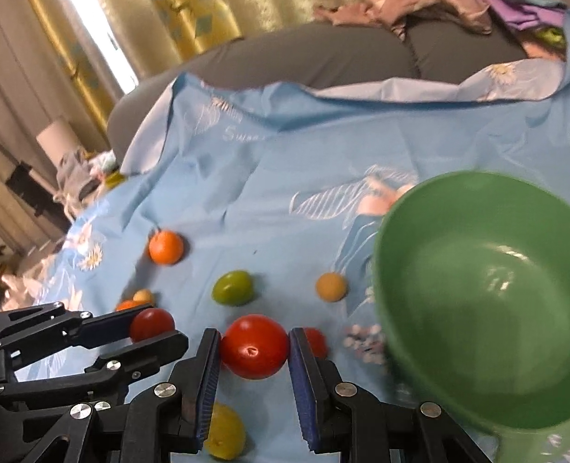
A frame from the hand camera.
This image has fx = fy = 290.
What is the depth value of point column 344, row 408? 68 mm
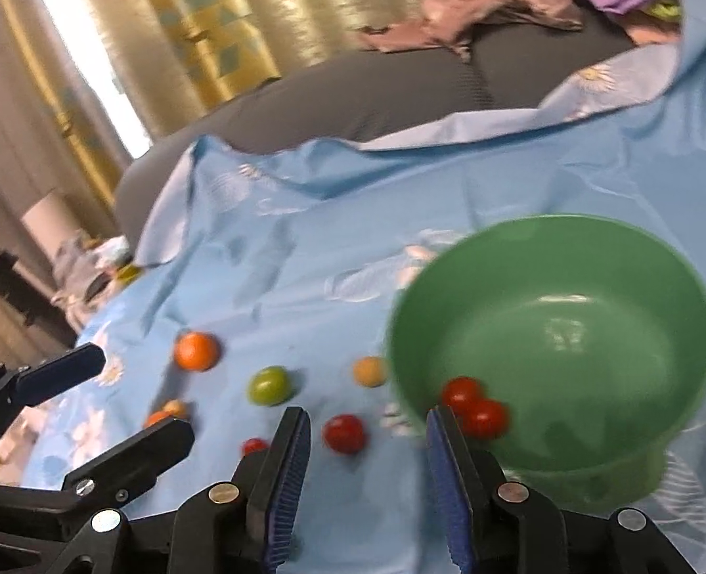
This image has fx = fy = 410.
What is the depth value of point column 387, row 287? 385 mm
